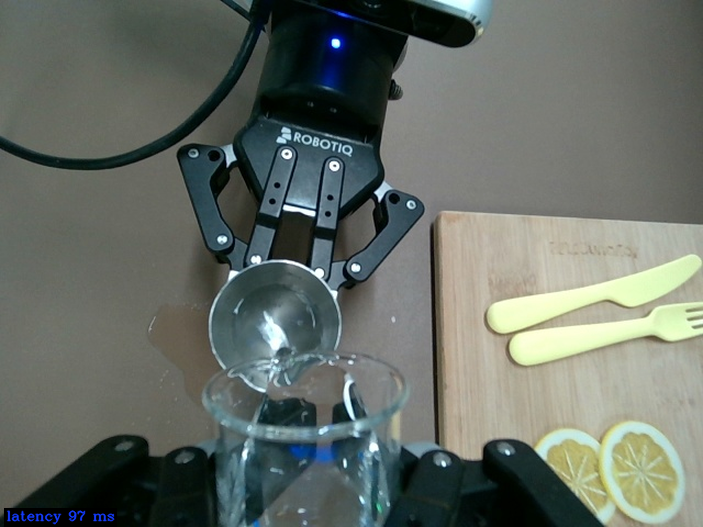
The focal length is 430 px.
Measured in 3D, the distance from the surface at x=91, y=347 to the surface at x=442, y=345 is 24.2 centimetres.
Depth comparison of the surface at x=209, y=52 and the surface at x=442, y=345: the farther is the surface at x=209, y=52.
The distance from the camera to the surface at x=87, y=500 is 8.7 centimetres.
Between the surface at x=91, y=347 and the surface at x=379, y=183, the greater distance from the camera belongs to the surface at x=91, y=347.
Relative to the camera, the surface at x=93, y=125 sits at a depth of 34.3 centimetres.
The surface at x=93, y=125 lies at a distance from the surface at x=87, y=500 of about 34.1 centimetres.
